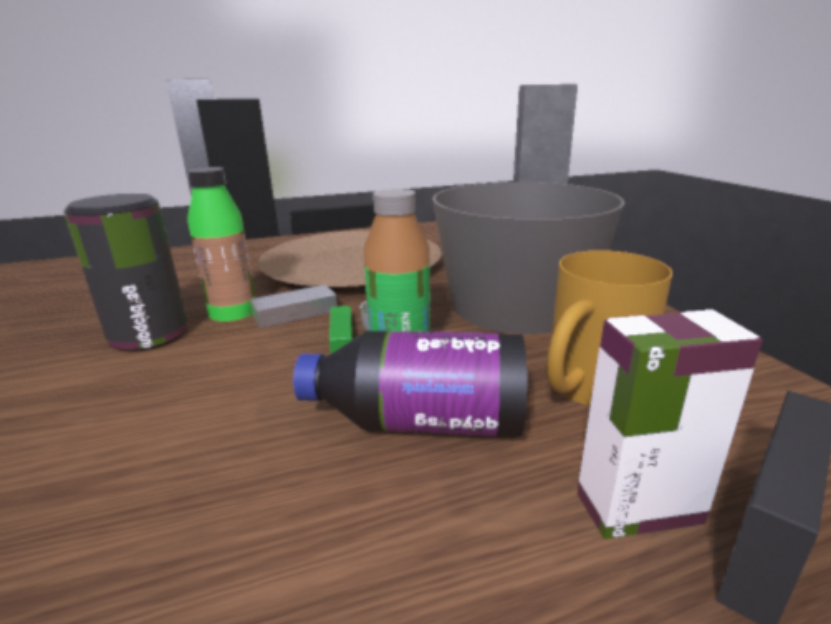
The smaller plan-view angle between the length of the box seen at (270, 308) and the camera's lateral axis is 28 degrees.
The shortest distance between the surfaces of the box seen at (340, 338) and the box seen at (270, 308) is 0.6 inches.
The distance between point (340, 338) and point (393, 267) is 3.5 inches.
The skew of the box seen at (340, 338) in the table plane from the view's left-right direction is 82 degrees.
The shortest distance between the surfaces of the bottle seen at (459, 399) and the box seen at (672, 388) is 1.5 inches.
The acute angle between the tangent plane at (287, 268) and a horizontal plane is 14 degrees.
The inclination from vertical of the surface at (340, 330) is 89 degrees.
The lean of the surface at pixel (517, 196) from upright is 9 degrees.
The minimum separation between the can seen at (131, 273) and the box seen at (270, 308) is 2.2 inches.
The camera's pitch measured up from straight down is 66 degrees.
